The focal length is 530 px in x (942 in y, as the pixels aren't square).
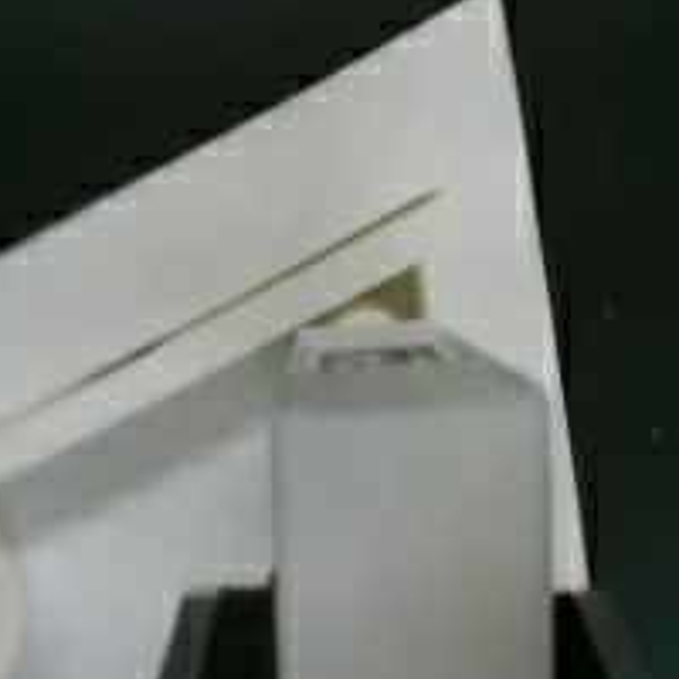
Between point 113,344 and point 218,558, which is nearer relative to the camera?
point 113,344

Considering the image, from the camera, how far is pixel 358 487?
0.202ft

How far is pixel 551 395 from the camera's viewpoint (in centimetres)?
12.9

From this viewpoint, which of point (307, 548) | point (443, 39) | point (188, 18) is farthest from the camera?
point (188, 18)

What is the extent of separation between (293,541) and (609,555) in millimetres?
135

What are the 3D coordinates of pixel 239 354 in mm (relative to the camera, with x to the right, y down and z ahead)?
(-23, 2, 127)

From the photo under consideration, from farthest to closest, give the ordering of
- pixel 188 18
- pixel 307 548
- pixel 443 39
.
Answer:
pixel 188 18
pixel 443 39
pixel 307 548

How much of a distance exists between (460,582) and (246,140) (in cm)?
8.3

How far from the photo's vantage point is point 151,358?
0.414 feet

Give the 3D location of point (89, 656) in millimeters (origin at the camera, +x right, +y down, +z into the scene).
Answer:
(-72, 51, 158)

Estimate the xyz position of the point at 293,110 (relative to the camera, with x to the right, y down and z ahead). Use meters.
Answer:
(-0.010, -0.030, 0.123)

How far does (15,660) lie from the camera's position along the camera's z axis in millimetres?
155

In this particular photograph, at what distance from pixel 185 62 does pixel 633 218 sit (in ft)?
0.428

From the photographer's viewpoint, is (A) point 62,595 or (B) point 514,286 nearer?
(B) point 514,286

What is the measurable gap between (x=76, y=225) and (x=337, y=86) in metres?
0.062

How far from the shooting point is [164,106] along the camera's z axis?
0.492 feet

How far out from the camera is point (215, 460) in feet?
0.507

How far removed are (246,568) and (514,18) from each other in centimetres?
11.7

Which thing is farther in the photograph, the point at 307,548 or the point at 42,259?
the point at 42,259

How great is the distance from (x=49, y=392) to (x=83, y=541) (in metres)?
0.038

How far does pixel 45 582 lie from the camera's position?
0.155 meters

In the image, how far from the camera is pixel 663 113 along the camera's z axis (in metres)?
0.152

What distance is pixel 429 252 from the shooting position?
0.126 metres
